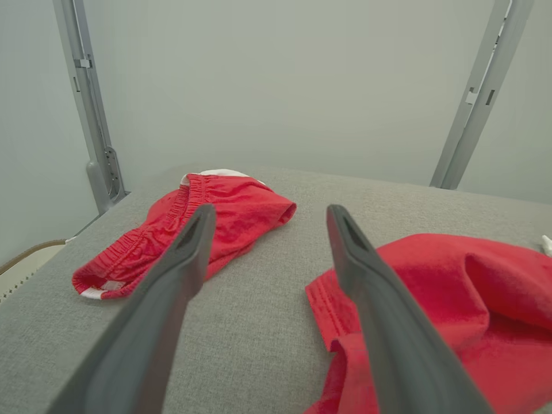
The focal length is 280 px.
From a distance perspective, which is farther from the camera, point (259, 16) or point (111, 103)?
point (111, 103)

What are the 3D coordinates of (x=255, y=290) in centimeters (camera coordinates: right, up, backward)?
(-1.9, -7.7, -25.8)

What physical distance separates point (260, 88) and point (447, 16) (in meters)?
0.437

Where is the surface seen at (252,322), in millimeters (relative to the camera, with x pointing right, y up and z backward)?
(-20, -96, -233)

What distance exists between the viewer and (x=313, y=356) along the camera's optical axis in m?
0.215

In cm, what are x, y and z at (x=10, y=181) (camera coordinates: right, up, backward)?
(-53.0, 5.0, -50.8)

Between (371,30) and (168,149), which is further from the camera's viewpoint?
(168,149)

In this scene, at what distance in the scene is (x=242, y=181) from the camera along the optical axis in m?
0.329

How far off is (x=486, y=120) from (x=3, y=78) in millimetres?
1044

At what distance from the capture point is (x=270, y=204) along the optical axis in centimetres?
30.3

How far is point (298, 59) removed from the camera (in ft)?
2.190

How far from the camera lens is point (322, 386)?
0.655 feet

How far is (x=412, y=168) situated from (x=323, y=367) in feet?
2.245

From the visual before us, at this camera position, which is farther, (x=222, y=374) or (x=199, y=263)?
(x=222, y=374)

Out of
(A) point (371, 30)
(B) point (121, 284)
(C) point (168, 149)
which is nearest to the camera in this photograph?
(B) point (121, 284)

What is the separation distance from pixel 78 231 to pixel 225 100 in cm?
53.2

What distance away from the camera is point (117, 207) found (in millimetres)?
388

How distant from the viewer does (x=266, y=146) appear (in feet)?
2.584

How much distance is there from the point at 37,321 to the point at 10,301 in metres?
0.057

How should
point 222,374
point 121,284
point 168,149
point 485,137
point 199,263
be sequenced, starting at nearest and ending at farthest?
1. point 199,263
2. point 222,374
3. point 121,284
4. point 485,137
5. point 168,149

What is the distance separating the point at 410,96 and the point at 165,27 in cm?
62.8

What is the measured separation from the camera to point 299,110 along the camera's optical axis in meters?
0.728

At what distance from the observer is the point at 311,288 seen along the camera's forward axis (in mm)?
244
